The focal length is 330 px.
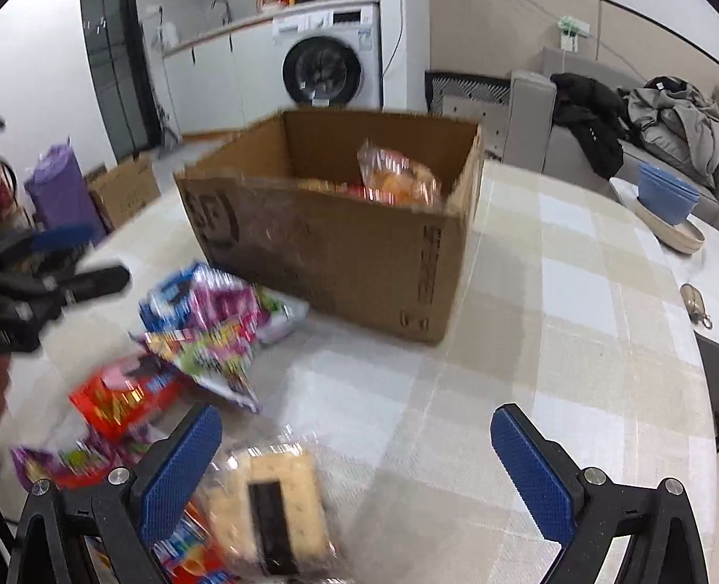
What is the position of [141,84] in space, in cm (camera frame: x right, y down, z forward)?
(-190.1, -188.5, 198.1)

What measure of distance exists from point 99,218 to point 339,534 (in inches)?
73.11

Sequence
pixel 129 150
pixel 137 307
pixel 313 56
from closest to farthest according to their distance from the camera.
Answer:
pixel 137 307 < pixel 313 56 < pixel 129 150

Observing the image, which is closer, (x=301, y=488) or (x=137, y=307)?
(x=301, y=488)

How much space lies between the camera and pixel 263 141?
309 mm

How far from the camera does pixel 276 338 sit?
23.0 cm

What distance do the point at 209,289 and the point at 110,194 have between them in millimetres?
1617

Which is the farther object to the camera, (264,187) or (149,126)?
(149,126)

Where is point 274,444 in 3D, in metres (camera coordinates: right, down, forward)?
(-0.052, 0.092, 0.178)

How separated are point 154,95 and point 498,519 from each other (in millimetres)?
3371

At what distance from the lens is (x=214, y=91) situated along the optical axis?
211.4 cm

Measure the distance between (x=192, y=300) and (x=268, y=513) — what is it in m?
0.158

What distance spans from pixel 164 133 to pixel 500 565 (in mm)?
3384

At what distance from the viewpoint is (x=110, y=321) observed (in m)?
0.259

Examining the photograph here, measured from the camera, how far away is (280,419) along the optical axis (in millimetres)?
190

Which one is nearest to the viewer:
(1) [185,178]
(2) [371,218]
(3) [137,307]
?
(2) [371,218]

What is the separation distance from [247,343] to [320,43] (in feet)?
6.872

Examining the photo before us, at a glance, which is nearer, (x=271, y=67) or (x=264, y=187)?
(x=264, y=187)

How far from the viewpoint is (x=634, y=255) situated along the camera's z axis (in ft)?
1.040

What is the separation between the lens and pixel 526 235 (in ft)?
1.090

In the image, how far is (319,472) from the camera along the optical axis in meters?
0.166

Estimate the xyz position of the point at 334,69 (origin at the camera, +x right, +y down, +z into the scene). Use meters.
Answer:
(-0.151, -1.406, 1.717)

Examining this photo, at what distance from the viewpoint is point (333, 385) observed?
209mm
